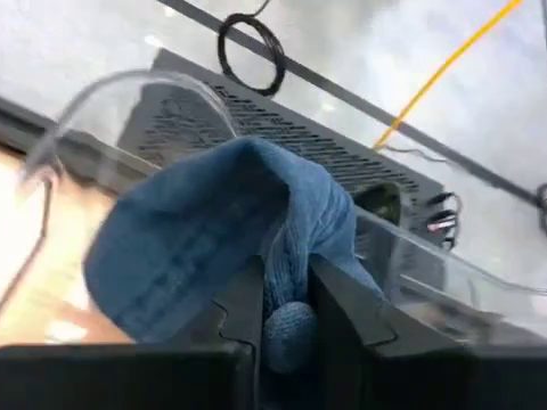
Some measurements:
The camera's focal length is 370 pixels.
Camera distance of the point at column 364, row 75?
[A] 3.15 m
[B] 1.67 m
B
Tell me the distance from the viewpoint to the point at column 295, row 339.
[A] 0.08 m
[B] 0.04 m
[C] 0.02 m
A
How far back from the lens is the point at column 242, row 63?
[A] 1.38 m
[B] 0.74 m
A
